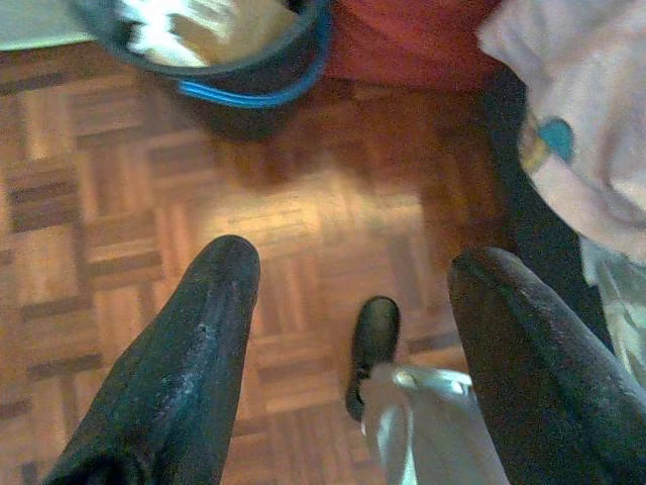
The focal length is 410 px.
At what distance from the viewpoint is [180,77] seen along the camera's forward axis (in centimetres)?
42.0

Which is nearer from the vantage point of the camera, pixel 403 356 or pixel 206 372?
pixel 206 372

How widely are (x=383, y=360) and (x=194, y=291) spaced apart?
0.591 meters

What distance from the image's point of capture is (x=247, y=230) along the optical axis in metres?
0.679

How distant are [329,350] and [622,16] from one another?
21.53 inches

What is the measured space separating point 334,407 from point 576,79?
550 mm

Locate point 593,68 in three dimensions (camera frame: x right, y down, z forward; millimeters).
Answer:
(249, -162, 375)

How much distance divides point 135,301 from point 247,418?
0.263 metres

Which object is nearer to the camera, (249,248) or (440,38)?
(249,248)

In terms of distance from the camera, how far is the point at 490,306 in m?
0.082

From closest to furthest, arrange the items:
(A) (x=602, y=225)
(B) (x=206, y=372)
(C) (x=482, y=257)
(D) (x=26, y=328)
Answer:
(B) (x=206, y=372) → (C) (x=482, y=257) → (A) (x=602, y=225) → (D) (x=26, y=328)

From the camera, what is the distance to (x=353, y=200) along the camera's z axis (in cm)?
68.6

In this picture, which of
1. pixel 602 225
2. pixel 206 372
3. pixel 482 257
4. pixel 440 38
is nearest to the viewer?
pixel 206 372

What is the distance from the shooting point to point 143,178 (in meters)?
0.688

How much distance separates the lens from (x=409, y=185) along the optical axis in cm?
69.0

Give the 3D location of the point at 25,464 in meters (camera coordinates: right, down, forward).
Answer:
(-0.469, 0.348, 0.641)

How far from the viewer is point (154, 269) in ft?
2.206

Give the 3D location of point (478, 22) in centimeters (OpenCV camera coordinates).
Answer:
(20.1, -28.7, 52.8)

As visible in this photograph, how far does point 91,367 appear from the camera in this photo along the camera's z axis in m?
0.653

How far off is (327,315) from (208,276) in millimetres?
603

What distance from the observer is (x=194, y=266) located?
0.085 metres

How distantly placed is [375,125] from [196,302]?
0.670 m

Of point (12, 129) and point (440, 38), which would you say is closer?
point (440, 38)
